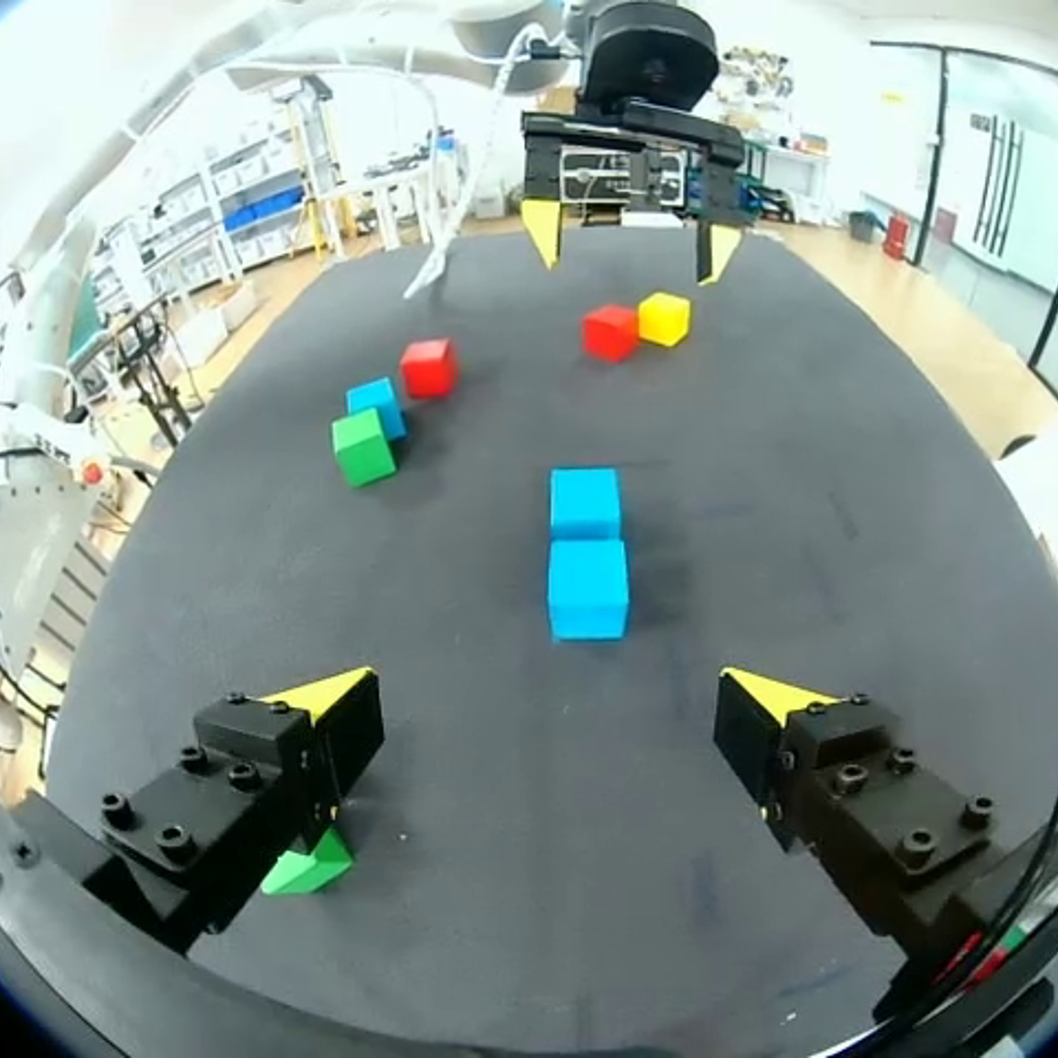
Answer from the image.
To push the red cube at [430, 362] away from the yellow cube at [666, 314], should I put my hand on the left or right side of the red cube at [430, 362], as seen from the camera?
Right
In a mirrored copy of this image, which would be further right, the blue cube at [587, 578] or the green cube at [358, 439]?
The green cube
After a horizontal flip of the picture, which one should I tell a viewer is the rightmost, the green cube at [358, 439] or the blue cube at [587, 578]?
The green cube
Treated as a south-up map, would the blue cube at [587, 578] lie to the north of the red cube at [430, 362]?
Yes
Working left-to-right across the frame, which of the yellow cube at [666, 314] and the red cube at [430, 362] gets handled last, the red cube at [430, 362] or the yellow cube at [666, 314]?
The yellow cube
